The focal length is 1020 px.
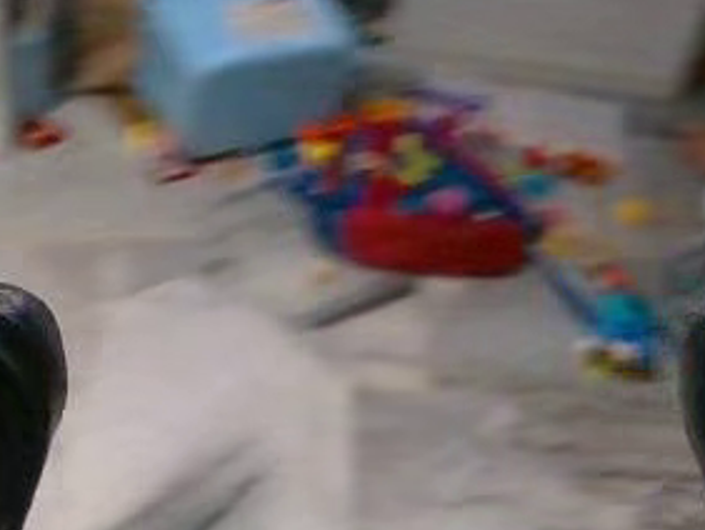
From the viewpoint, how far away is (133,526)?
3.300ft

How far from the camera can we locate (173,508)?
1.030 m

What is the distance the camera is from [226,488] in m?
1.060

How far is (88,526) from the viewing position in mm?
999

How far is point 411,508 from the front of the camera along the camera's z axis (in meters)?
1.074

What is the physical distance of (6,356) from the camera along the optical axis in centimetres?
8.5
